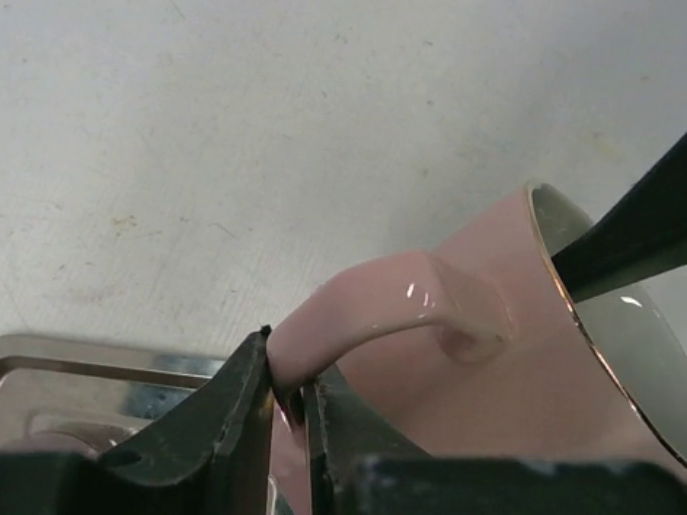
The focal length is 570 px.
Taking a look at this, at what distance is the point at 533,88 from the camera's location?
0.36 metres

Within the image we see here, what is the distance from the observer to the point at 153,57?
14.09 inches

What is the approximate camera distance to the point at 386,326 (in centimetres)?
10.2

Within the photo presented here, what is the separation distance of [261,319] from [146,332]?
7.0cm

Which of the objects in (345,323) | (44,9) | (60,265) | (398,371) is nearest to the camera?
(345,323)

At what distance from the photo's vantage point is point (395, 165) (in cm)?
35.1

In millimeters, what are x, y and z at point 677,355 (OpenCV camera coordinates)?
(95, 28, 168)

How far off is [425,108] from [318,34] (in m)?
0.08

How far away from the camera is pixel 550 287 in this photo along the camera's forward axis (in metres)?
0.12

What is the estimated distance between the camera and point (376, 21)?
36.3cm

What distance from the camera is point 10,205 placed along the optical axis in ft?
1.13

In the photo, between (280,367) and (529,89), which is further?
(529,89)

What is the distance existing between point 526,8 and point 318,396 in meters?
0.34

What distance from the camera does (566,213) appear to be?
0.523ft

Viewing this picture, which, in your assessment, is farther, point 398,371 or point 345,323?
point 398,371

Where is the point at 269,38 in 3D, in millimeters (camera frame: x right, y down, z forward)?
(-46, -137, 361)

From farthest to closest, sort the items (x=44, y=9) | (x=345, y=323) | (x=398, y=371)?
(x=44, y=9)
(x=398, y=371)
(x=345, y=323)

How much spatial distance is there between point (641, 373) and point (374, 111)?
23.4 centimetres

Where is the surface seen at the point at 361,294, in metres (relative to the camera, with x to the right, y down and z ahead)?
(0.003, 0.007, 0.105)

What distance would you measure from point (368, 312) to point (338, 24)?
0.992 feet

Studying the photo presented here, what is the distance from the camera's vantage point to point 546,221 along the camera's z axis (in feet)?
0.48

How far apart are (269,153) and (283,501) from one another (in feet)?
0.68

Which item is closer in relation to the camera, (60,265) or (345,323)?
(345,323)
